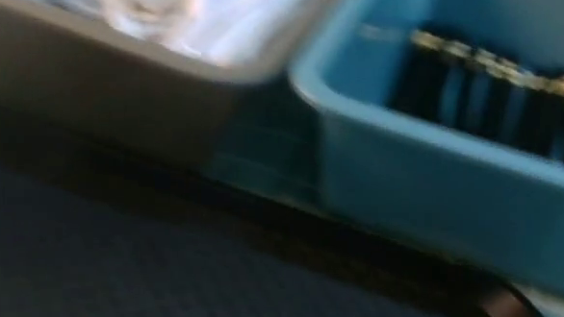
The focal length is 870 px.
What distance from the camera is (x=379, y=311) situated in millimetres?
420

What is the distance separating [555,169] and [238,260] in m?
0.16

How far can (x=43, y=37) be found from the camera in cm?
44.8

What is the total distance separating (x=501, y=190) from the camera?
1.381 feet

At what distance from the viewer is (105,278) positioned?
0.41 m

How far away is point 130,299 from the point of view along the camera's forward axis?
400mm

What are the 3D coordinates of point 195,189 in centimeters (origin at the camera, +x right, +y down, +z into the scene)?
(-4.6, 1.7, 46.8)

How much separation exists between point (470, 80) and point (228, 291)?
262 millimetres

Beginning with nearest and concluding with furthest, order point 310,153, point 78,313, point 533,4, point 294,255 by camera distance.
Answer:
point 78,313, point 294,255, point 310,153, point 533,4

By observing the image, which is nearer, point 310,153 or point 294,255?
point 294,255

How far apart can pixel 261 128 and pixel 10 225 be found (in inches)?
6.72

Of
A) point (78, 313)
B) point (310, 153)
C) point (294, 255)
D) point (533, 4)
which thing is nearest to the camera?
point (78, 313)

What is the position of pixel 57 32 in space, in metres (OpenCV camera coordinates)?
(-0.112, -0.063, 0.441)

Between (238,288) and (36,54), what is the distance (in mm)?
165

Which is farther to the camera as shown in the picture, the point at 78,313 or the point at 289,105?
the point at 289,105

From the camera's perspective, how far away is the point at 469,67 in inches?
23.82

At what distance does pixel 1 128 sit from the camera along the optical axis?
487 millimetres

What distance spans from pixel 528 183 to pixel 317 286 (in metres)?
0.11

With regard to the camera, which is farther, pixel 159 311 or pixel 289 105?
pixel 289 105

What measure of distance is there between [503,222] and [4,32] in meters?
0.27

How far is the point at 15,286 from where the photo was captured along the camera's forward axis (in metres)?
0.39

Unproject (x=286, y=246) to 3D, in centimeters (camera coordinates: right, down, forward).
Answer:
(0.2, 4.5, 44.7)

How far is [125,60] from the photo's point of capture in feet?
1.44
